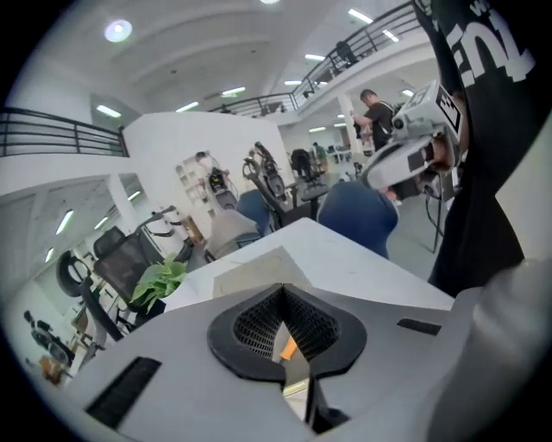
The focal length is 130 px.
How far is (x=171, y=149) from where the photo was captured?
2307 millimetres

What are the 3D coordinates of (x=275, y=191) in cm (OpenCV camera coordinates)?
(-7.5, -59.8, 264.3)

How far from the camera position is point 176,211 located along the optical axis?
101.21 inches

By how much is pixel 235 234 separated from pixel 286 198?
233.7 centimetres

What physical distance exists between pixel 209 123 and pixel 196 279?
136.97 inches

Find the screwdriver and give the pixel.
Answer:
(289, 346)

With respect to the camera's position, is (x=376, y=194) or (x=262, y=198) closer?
(x=376, y=194)

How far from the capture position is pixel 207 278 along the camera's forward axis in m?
0.447

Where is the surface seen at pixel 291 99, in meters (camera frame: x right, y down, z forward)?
(0.493, -4.669, 3.958)

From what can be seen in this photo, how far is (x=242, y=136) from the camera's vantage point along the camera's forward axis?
111.34 inches

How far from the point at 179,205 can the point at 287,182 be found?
290.5 centimetres

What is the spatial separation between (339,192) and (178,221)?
319.7 centimetres

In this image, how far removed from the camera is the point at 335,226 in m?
0.697

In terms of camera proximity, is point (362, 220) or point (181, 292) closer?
point (181, 292)

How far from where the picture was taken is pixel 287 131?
4.491 m

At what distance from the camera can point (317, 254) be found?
392 mm

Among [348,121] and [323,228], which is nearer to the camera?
[323,228]

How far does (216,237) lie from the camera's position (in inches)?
43.36
